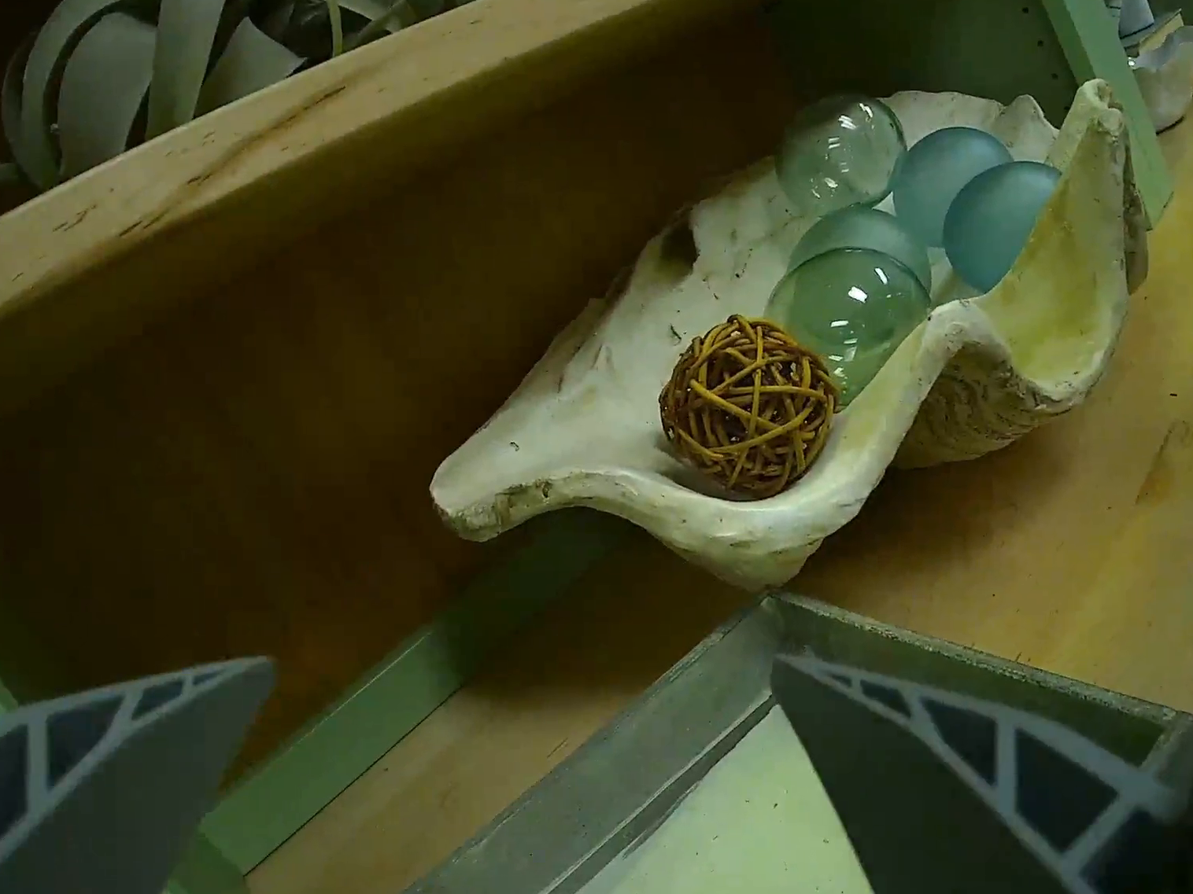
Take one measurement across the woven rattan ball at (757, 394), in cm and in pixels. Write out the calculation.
Real size ≈ 7.9 cm
Endpoints: (700, 470), (797, 342)
Size in the image = √((797 − 700)² + (470 − 342)²) = 161 px
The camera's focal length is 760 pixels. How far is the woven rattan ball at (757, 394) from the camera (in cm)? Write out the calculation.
Depth = focal length × real size ÷ size in the image = 760 × 7.9 ÷ 161 = 37.3 cm
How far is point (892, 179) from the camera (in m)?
0.566
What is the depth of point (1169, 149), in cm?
72.3
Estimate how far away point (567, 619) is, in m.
0.577
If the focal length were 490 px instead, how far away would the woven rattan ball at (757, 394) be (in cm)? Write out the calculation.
Depth = focal length × real size ÷ size in the image = 490 × 7.9 ÷ 161 = 24.0 cm
